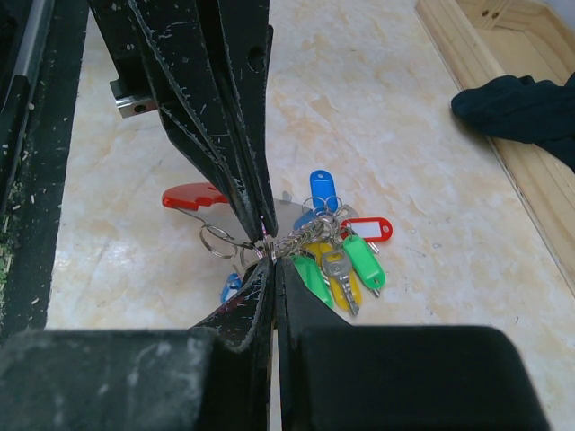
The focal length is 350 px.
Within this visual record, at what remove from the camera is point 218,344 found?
3.6cm

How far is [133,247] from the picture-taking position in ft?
0.835

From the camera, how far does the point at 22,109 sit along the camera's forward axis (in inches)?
11.72

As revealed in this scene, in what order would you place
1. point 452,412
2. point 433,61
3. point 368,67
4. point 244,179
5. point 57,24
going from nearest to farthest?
1. point 452,412
2. point 244,179
3. point 57,24
4. point 368,67
5. point 433,61

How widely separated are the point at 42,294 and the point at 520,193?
46.2 cm

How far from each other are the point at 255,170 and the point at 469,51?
0.449 m

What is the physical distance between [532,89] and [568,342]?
0.252m

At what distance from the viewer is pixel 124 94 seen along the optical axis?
0.562ft

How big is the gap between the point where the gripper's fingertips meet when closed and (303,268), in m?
0.123

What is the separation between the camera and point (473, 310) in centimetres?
29.8

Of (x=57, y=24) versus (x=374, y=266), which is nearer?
(x=374, y=266)

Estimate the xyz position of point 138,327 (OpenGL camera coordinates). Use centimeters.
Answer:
(-9.7, -7.1, -22.7)

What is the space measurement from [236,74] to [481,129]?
36.3 cm

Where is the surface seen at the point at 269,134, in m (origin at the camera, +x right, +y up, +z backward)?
(-0.017, 0.083, -0.348)

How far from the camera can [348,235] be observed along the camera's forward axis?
298 mm

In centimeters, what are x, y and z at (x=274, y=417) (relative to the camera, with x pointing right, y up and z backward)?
(-0.4, -6.0, -10.6)

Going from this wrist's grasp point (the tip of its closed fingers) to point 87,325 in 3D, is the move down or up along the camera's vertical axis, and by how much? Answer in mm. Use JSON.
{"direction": "down", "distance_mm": 48}

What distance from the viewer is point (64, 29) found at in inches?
14.73

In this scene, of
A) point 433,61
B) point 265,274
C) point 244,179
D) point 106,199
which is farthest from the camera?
point 433,61

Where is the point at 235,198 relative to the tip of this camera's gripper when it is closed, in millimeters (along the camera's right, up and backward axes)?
(-20, 29, -13)

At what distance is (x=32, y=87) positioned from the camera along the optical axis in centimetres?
32.1

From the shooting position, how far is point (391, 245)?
0.312m

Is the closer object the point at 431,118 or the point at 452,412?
the point at 452,412

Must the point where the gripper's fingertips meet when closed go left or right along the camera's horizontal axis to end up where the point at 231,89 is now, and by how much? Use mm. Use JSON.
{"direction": "left", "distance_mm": 18}

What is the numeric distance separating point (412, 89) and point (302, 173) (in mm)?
229

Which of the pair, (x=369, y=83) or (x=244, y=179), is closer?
(x=244, y=179)

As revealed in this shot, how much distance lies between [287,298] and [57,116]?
0.323 meters
